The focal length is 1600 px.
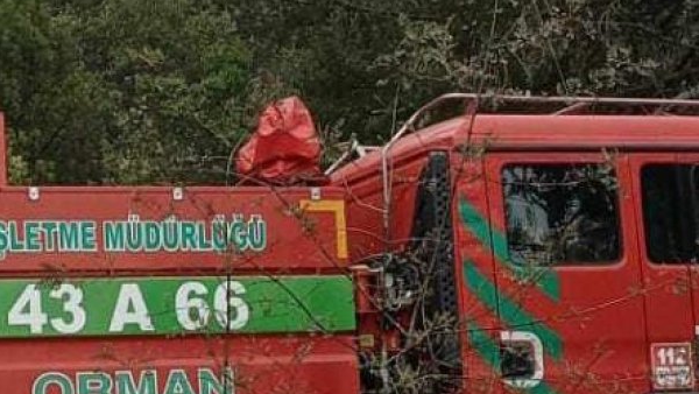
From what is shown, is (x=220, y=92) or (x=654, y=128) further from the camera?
(x=220, y=92)

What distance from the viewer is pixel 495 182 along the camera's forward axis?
7.56 meters

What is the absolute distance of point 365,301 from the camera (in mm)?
7447

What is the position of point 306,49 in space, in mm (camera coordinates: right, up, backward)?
(-438, 1522, -16515)

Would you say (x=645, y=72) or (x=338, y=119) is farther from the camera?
(x=338, y=119)

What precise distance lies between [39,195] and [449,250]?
1828 millimetres

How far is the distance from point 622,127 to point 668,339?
3.42 ft

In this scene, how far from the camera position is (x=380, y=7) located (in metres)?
15.5

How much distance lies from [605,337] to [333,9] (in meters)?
8.92

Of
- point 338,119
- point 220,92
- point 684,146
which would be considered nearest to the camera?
point 684,146

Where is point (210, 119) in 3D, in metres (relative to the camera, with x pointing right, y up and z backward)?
(-2.08, 1.16, -23.84)

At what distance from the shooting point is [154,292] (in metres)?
6.95

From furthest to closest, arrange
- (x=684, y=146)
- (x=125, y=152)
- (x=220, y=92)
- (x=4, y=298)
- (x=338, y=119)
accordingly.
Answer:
(x=220, y=92) → (x=125, y=152) → (x=338, y=119) → (x=684, y=146) → (x=4, y=298)

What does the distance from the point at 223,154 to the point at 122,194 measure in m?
12.5

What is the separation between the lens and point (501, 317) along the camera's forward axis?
7383mm

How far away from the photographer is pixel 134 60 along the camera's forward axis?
91.5ft

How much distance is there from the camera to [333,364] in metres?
7.21

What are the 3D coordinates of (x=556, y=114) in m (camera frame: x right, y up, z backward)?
(1.02, 0.41, -7.99)

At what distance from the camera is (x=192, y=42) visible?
28.6 metres

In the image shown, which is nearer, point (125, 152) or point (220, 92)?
point (125, 152)

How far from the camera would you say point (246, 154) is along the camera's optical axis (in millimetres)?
7940

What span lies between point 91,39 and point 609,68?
80.4 feet

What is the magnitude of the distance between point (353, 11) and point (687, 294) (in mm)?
8566
